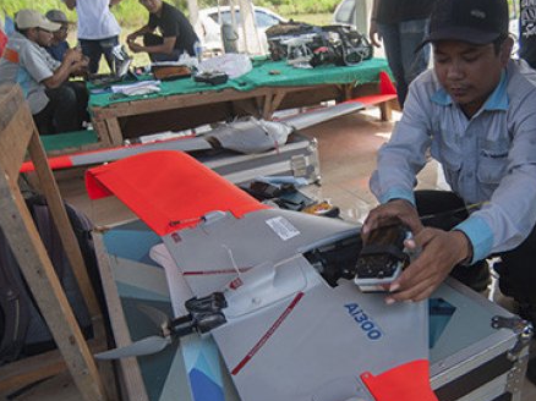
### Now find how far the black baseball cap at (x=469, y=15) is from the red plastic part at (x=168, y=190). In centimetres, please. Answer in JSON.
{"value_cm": 90.4}

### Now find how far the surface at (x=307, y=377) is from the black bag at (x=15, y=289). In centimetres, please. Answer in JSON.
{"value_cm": 82.5}

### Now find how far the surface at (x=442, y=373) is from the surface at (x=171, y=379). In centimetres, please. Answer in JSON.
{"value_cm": 51.2}

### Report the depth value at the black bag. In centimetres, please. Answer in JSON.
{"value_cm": 127.5}

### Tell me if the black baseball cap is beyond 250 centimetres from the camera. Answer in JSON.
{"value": false}

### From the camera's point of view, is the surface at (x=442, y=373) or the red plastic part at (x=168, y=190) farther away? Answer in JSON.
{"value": "red plastic part at (x=168, y=190)"}

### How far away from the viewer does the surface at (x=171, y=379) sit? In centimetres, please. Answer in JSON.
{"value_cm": 101.4}

